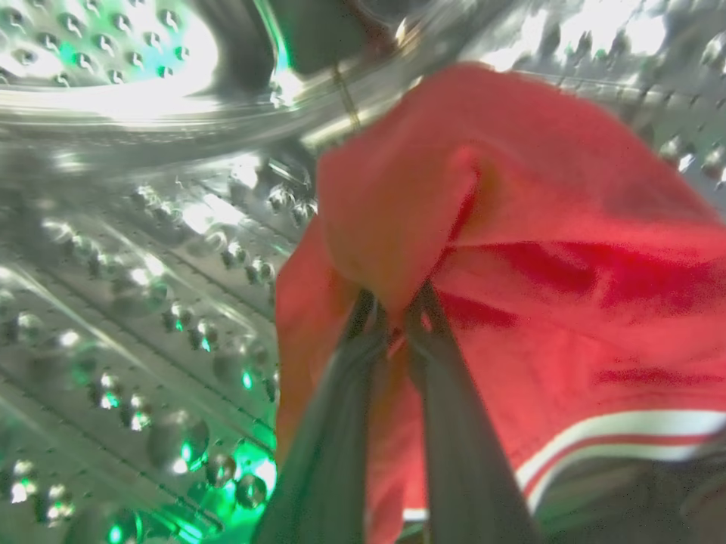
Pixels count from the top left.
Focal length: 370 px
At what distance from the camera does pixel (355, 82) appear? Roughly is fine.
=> Pixel (355, 82) lies at roughly 27 centimeters from the camera.
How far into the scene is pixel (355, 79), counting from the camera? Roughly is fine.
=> The distance from the camera to pixel (355, 79) is 27 centimeters.
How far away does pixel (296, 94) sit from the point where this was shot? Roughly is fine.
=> The camera is separated from pixel (296, 94) by 28 centimeters.
